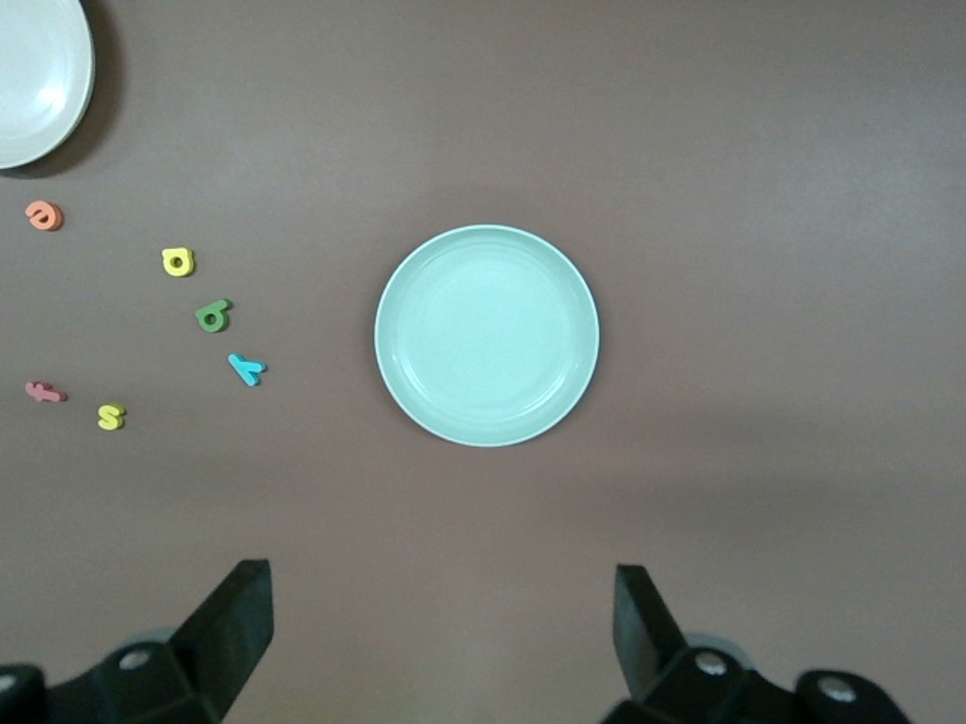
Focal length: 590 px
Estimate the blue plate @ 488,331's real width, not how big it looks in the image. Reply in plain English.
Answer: Somewhere near 198 mm.
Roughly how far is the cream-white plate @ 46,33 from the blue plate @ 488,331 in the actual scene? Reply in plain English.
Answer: My estimate is 458 mm.
